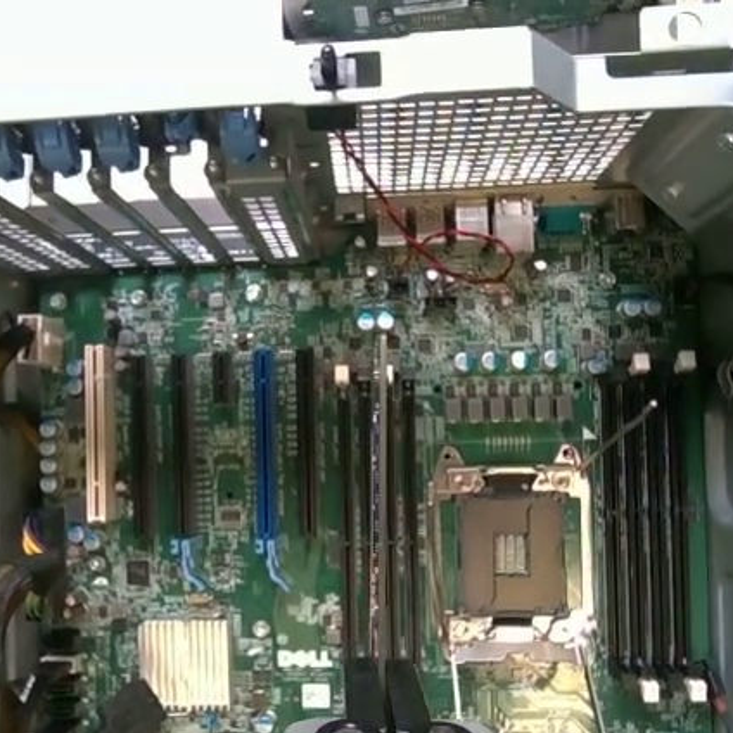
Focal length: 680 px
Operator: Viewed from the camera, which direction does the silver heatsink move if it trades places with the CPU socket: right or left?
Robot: right
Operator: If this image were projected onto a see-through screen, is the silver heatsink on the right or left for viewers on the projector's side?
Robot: left
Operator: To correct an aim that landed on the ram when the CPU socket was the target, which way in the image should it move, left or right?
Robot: right
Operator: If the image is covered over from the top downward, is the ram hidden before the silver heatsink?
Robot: yes
